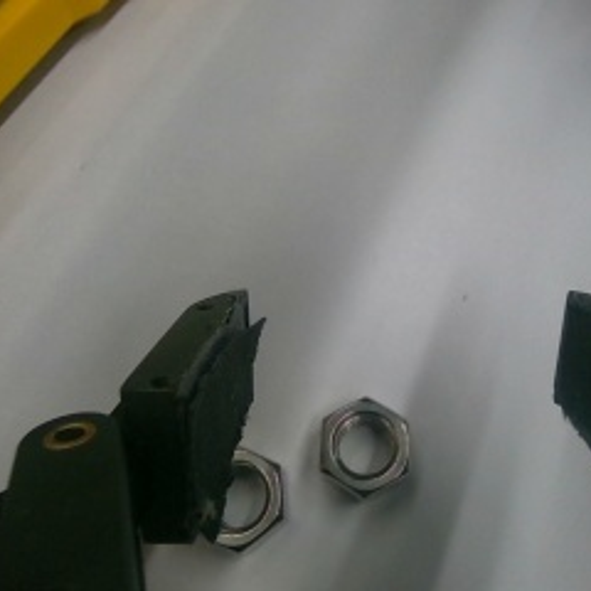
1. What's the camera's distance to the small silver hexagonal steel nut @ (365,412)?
I'd estimate 0.126 metres.
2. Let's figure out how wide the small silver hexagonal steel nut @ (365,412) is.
Best guess: 0.020 metres.
